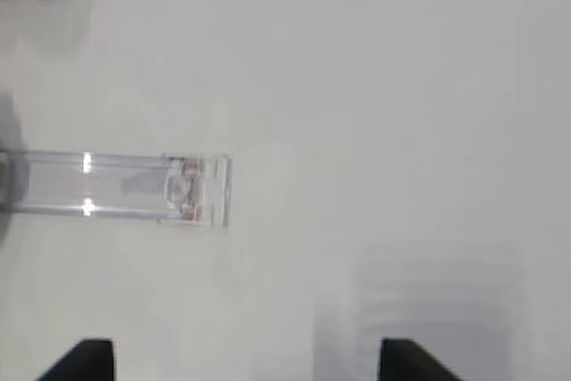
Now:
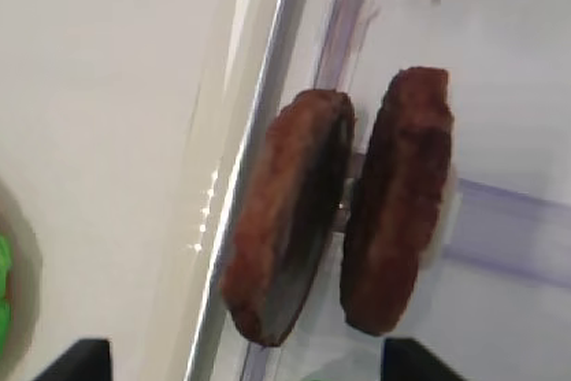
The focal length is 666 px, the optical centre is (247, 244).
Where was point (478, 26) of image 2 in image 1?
[22, 45]
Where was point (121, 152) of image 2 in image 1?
out of view
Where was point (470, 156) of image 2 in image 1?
[31, 133]
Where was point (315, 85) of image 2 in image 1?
out of view
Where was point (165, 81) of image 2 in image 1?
out of view
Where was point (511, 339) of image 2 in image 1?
[84, 262]
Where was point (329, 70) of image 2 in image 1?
out of view
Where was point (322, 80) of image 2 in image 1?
out of view
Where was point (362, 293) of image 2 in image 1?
out of view
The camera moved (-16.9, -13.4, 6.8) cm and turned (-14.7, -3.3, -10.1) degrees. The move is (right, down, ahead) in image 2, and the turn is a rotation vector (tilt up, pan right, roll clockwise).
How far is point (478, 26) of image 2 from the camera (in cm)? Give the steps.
In image 1: (22, 45)
Lens distortion: small
Without the rotation = (22, 45) rotated by (14.7, 3.3, 10.1) degrees = (97, -194)
Shift in x = 97 - 478 = -381 px
Pixels from centre = 97 - 247 = -150 px
Depth = (focal length * move right - pixels from centre * move ahead) / shift = (666 * (-16.9) - (-150) * 6.8) / (-381) = (-11255.4 - (-1020)) / (-381) = -10235.4 / (-381) = 26.9 cm
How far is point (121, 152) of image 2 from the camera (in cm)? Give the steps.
In image 1: out of view, so can't triangulate
Depth: about 28.3 cm
